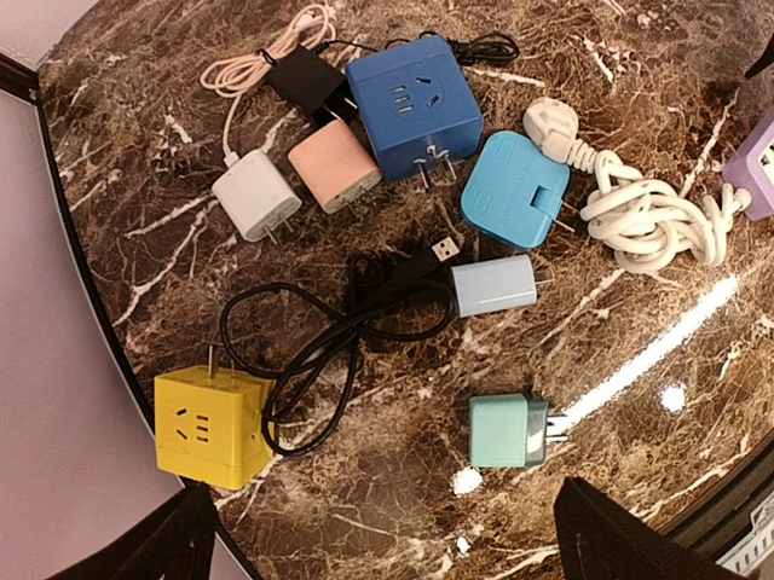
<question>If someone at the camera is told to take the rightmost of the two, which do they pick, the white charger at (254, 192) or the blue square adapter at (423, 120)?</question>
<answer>the blue square adapter</answer>
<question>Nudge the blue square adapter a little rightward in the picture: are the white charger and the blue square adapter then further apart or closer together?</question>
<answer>further apart</answer>
